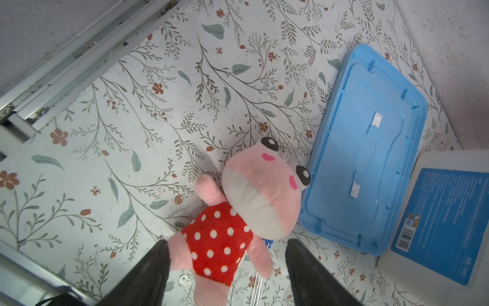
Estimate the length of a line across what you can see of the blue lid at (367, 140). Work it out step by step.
Actual span: about 34.1 cm
Edge pixels: (338, 242), (390, 64)
Span in the image = sqrt((390 - 338)^2 + (242 - 64)^2) = 185 px
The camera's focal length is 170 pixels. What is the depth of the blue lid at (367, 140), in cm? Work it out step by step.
Distance from the camera = focal length * actual span / span in the image = 170 * 34.1 / 185 = 31.3 cm
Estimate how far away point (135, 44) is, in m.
0.220
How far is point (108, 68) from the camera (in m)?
0.211
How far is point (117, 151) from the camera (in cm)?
21.5
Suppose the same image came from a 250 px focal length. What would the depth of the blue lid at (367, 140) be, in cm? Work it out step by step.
Distance from the camera = focal length * actual span / span in the image = 250 * 34.1 / 185 = 46.1 cm
